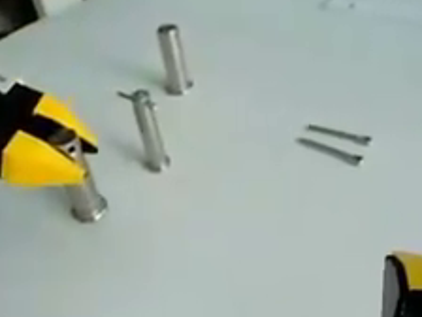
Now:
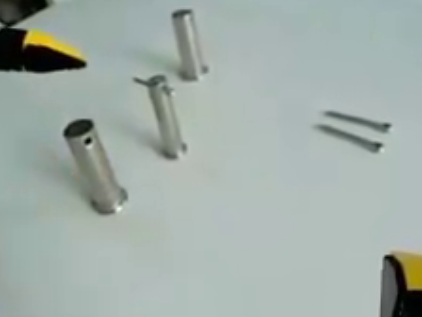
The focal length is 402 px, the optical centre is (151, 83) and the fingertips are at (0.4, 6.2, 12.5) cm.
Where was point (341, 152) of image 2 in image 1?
[323, 165]
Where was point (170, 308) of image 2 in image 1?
[152, 314]
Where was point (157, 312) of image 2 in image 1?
out of view
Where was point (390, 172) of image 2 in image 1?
[373, 183]
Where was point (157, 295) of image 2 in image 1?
[139, 301]
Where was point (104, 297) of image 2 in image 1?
[87, 302]
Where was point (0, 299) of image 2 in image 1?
out of view
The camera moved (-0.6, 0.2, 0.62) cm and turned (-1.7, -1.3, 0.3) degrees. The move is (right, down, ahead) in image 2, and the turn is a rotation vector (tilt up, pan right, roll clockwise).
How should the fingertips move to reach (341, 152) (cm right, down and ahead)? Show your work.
In image 1: (323, 165)
Lens distortion: too large to triangulate
Estimated depth ~ 24.6 cm
Right of the camera ~ 12.8 cm
Down from the camera ~ 4.7 cm
From the fingertips = (right, down, depth) - fingertips = (12.8, 4.7, 24.6) - (0.4, 6.2, 12.5) = (12.4, -1.5, 12.1) cm
Between the fingers? no
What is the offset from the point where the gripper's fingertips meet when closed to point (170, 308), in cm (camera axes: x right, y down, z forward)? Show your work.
In image 1: (152, 314)
Lens distortion: too large to triangulate
Estimated depth ~ 18.3 cm
Right of the camera ~ 1.0 cm
Down from the camera ~ 11.6 cm
From the fingertips = (right, down, depth) - fingertips = (1.0, 11.6, 18.3) - (0.4, 6.2, 12.5) = (0.6, 5.4, 5.8) cm
Between the fingers? no
